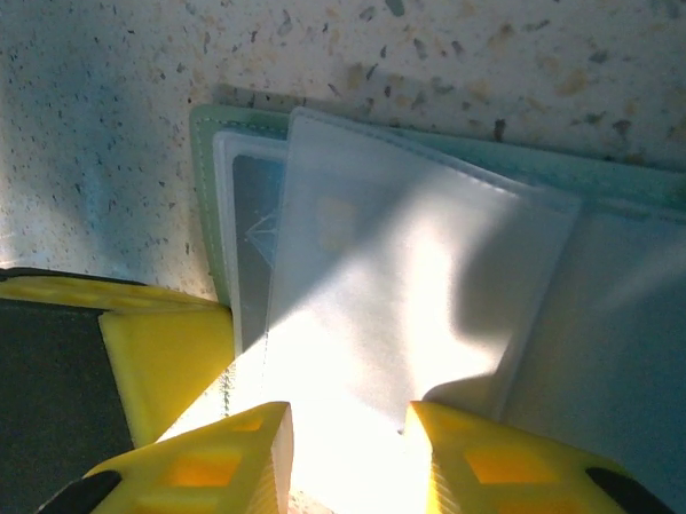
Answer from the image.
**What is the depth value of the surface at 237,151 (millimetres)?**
104 millimetres.

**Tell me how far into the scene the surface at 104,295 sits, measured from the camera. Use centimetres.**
12.0 centimetres.

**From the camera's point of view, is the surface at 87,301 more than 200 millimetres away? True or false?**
False.

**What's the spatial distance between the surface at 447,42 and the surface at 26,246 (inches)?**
10.0 inches.

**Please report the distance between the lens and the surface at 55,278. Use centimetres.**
13.4 centimetres.

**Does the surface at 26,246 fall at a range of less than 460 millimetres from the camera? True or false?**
True.

